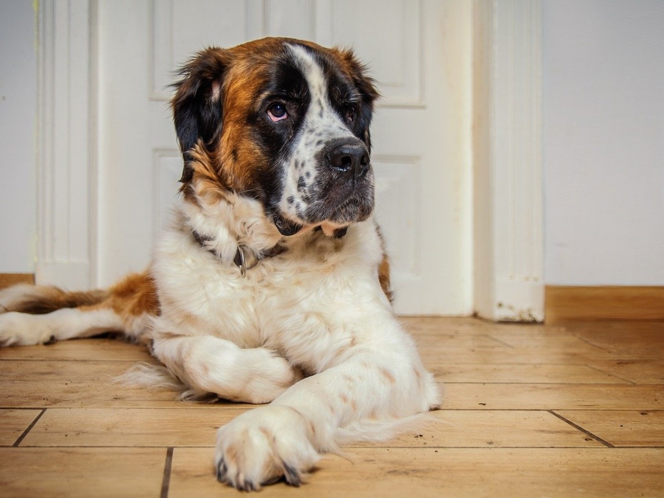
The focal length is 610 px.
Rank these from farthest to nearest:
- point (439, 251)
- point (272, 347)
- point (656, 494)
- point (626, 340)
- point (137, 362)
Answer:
point (439, 251) → point (626, 340) → point (137, 362) → point (272, 347) → point (656, 494)

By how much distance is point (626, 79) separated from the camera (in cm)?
298

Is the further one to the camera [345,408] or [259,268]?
[259,268]

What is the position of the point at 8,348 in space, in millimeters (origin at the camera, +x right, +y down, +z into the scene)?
(-1122, 344, 2116)

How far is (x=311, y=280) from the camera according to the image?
1.54 metres

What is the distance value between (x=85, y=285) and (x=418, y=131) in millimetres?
1788

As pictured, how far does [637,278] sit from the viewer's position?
3.03 m

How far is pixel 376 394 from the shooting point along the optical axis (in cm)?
123

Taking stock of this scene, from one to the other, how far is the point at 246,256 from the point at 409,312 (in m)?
1.70

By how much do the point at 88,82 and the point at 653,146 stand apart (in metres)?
2.72

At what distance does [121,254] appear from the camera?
116 inches

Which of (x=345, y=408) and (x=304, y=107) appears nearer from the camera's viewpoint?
(x=345, y=408)

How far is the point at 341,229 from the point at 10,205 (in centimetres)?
198

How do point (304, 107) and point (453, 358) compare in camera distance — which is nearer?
point (304, 107)

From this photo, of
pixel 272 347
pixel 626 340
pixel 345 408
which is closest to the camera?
pixel 345 408

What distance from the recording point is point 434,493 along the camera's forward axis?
0.93m

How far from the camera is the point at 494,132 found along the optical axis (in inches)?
116

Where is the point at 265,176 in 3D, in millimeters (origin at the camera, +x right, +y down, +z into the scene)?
(-173, -188, 1590)

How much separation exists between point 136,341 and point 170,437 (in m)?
1.22

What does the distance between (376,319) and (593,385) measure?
0.70 metres

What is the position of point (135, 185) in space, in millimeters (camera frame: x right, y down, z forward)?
(-944, -306, 2937)

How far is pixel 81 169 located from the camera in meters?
2.88

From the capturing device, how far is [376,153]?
3068 millimetres
